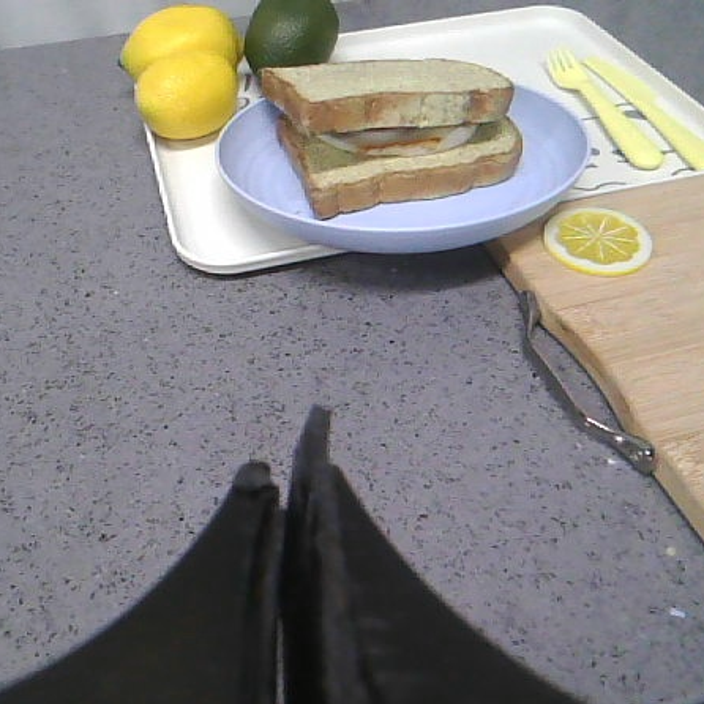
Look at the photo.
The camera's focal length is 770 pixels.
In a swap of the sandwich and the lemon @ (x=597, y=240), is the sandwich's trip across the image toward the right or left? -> Right
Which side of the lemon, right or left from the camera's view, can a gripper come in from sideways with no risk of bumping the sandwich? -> Right
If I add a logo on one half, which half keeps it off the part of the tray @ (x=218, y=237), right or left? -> Right
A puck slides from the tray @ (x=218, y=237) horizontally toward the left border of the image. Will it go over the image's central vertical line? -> No
